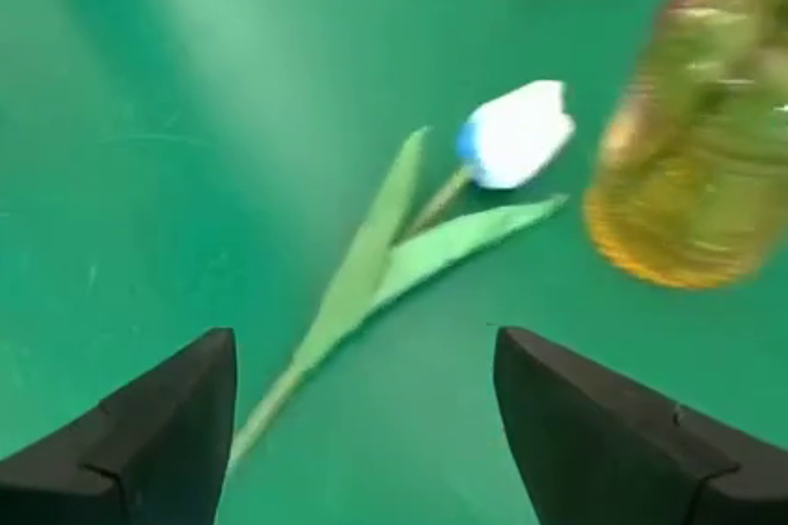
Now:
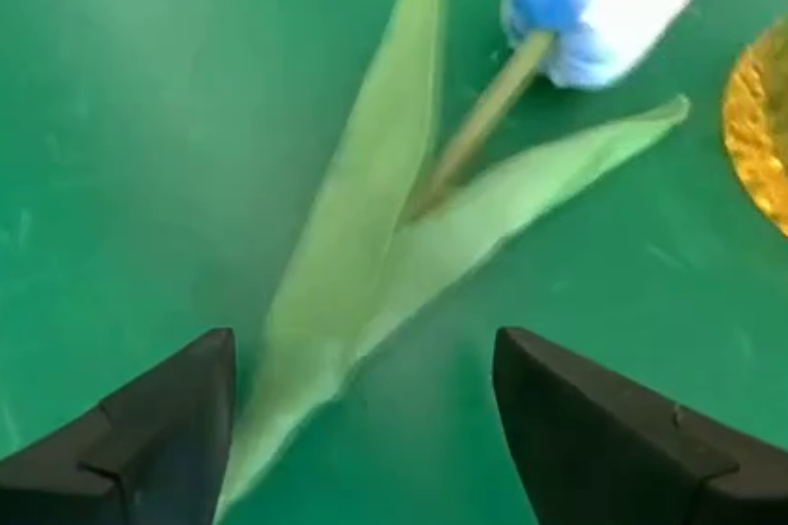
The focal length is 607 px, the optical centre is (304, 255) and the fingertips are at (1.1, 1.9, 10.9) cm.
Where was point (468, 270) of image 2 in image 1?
[427, 272]
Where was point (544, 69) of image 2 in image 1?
[473, 178]
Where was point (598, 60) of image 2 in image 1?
[498, 178]
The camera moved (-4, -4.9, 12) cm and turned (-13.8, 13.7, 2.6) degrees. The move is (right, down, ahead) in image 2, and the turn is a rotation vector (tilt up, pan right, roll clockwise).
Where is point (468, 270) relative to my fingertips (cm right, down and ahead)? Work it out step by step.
Match in image 1: (427, 272)
Lens distortion: small
Without the rotation = (427, 272) rotated by (13.8, -13.7, -2.6) degrees = (278, 122)
Disparity in x = 278 − 468 = -190 px
Pixels from centre = 278 − 304 = -26 px
Depth = (focal length × move right − pixels from centre × move ahead) / disparity = (607 × (-4) − (-26) × 12) / (-190) = (-2428 − (-312)) / (-190) = -2116 / (-190) = 11.1 cm
Right of the camera = (x − centre x) × depth / focal length = (468 − 304) × 11.1 / 607 = 3.0 cm
Down from the camera = (y − centre y) × depth / focal length = (270 − 255) × 11.1 / 607 = 0.3 cm
From the fingertips = (right, down, depth) − fingertips = (3.0, 0.3, 11.1) − (1.1, 1.9, 10.9) = (1.9, -1.6, 0.2) cm
Would the fingertips close on that exact spot? maybe
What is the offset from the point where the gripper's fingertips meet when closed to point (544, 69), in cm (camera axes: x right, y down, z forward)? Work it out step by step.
Match in image 1: (473, 178)
Lens distortion: small
Without the rotation = (473, 178) rotated by (13.8, -13.7, -2.6) degrees = (322, 22)
Disparity in x = 322 − 544 = -222 px
Pixels from centre = 322 − 304 = 18 px
Depth = (focal length × move right − pixels from centre × move ahead) / disparity = (607 × (-4) − 18 × 12) / (-222) = (-2428 − 216) / (-222) = -2644 / (-222) = 11.9 cm
Right of the camera = (x − centre x) × depth / focal length = (544 − 304) × 11.9 / 607 = 4.7 cm
Down from the camera = (y − centre y) × depth / focal length = (69 − 255) × 11.9 / 607 = -3.6 cm
From the fingertips = (right, down, depth) − fingertips = (4.7, -3.6, 11.9) − (1.1, 1.9, 10.9) = (3.6, -5.5, 1.0) cm
Would the fingertips close on that exact spot? no
